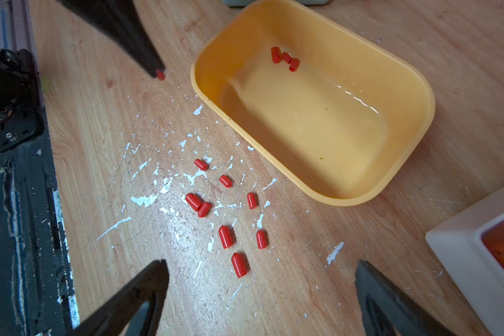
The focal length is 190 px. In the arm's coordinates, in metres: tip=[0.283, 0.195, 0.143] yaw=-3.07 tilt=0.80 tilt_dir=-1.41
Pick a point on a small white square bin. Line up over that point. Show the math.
Small white square bin: at (456, 242)
Where the gripper would land: (275, 251)
Gap right in the picture ~ 0.153 m
Gap up in the picture ~ 0.013 m
Picture right, in the arm's axes = (cos(yaw), sin(yaw)) = (cos(-3.07), sin(-3.07)) = (-0.997, -0.072)
Picture up, in the arm's axes = (-sin(yaw), cos(yaw)) = (0.072, -0.997)
Move = gap right * picture right + gap up * picture up = 0.153 * (-0.997, -0.072) + 0.013 * (0.072, -0.997) = (-0.152, -0.024) m
Target = tip + move = (0.283, 0.195) + (-0.152, -0.024) = (0.131, 0.171) m
Length of the move = sqrt((-0.152)**2 + (-0.024)**2) = 0.154 m
Already lined up (within 0.02 m)? 0.154 >= 0.02, so no
